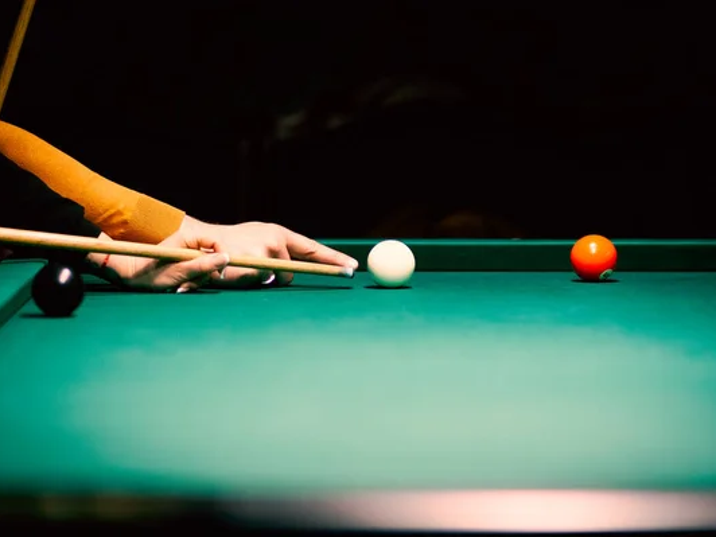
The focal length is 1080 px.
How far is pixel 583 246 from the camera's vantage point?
363cm

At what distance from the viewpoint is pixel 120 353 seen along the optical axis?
200 cm

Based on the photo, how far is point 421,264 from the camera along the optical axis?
409cm

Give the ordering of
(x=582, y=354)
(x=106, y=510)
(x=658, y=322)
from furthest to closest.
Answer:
(x=658, y=322) > (x=582, y=354) > (x=106, y=510)

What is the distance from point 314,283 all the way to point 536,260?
0.92m

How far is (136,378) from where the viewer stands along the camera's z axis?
1.73 m

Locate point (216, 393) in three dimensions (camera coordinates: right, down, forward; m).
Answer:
(-0.21, 0.19, 1.61)

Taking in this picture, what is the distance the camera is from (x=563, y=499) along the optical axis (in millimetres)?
1037

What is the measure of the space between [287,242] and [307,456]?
2.36m

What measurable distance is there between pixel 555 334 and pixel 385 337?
1.21 ft

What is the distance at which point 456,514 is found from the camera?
3.34 feet

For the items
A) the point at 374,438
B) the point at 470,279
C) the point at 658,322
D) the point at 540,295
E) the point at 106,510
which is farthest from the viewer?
the point at 470,279

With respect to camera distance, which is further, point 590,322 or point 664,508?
point 590,322

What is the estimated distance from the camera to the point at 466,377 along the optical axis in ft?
5.82

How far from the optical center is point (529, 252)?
161 inches

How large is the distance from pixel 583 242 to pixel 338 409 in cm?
231

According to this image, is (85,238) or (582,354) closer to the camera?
(582,354)

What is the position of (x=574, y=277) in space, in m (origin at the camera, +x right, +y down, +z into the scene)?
(0.76, 0.03, 3.84)

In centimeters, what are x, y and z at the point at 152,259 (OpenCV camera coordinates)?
(-60, -3, 317)

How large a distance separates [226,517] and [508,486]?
11.1 inches

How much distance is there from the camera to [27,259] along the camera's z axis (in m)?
3.46

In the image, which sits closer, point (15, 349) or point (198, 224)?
point (15, 349)

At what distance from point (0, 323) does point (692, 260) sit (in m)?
2.67
